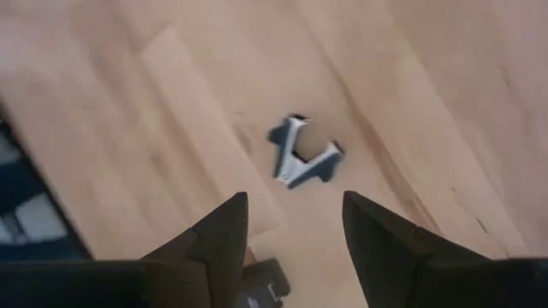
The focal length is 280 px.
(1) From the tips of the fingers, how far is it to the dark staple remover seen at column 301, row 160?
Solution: 9.4 centimetres
